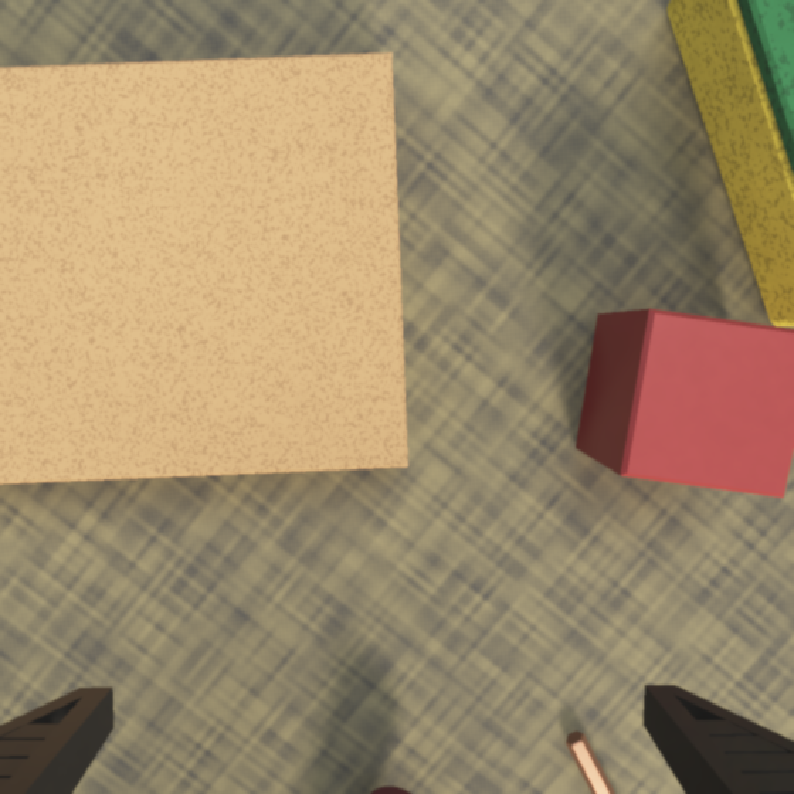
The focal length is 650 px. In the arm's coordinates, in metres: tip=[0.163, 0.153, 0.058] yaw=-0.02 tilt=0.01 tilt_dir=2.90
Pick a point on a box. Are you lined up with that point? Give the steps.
Box: pixel (199, 268)
Going straight down, the gripper lands at: (385, 502)
Error right in the image ≈ -0.048 m
Error up in the image ≈ 0.070 m
Image right, in the arm's axes = (cos(yaw), sin(yaw)) = (cos(-0.02), sin(-0.02)) = (1.000, -0.020)
Image up, in the arm's axes = (-sin(yaw), cos(yaw)) = (0.020, 1.000)
Move = error right × image right + error up × image up = -0.048 × (1.000, -0.020) + 0.070 × (0.020, 1.000) = (-0.047, 0.071) m
Target = tip + move = (0.163, 0.153) + (-0.047, 0.071) = (0.116, 0.224) m
Distance to move = √((-0.047)² + 0.071²) = 0.085 m
Lined up (within 0.02 m)? 0.085 ≥ 0.02, so no
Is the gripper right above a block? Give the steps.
Block: pixel (691, 400)
Going straight down, the gripper lands at: (385, 502)
Error right in the image ≈ 0.075 m
Error up in the image ≈ 0.038 m
Image right, in the arm's axes = (cos(yaw), sin(yaw)) = (cos(-0.02), sin(-0.02)) = (1.000, -0.020)
Image up, in the arm's axes = (-sin(yaw), cos(yaw)) = (0.020, 1.000)
Move = error right × image right + error up × image up = 0.075 × (1.000, -0.020) + 0.038 × (0.020, 1.000) = (0.076, 0.036) m
Target = tip + move = (0.163, 0.153) + (0.076, 0.036) = (0.239, 0.189) m
Distance to move = √(0.076² + 0.036²) = 0.084 m
Lined up (within 0.02 m)? 0.084 ≥ 0.02, so no
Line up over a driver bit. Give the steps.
Driver bit: pixel (589, 763)
Going straight down, the gripper lands at: (385, 502)
Error right in the image ≈ 0.066 m
Error up in the image ≈ -0.083 m
Image right, in the arm's axes = (cos(yaw), sin(yaw)) = (cos(-0.02), sin(-0.02)) = (1.000, -0.020)
Image up, in the arm's axes = (-sin(yaw), cos(yaw)) = (0.020, 1.000)
Move = error right × image right + error up × image up = 0.066 × (1.000, -0.020) + (-0.083) × (0.020, 1.000) = (0.064, -0.084) m
Target = tip + move = (0.163, 0.153) + (0.064, -0.084) = (0.227, 0.069) m
Distance to move = √(0.064² + (-0.084)²) = 0.106 m
Lined up to begin with (within 0.02 m)? 0.106 ≥ 0.02, so no
